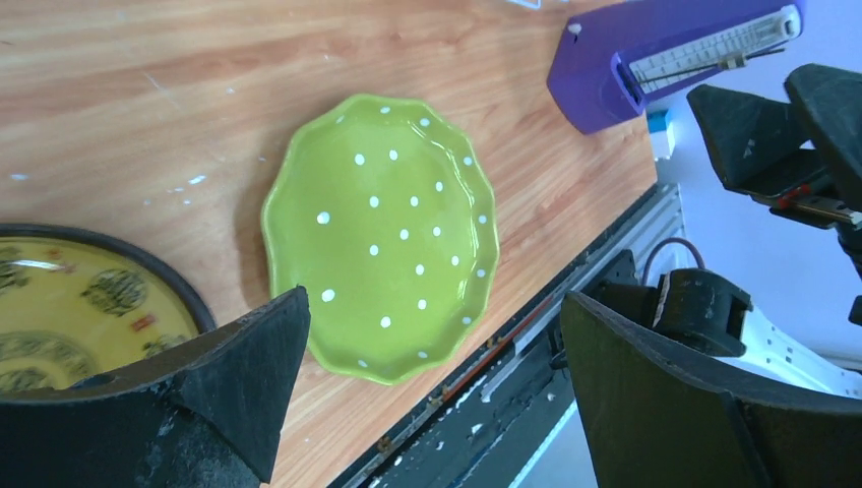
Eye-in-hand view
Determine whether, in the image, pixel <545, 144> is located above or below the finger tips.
Above

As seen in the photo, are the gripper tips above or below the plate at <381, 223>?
Below

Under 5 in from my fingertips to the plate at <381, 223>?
No

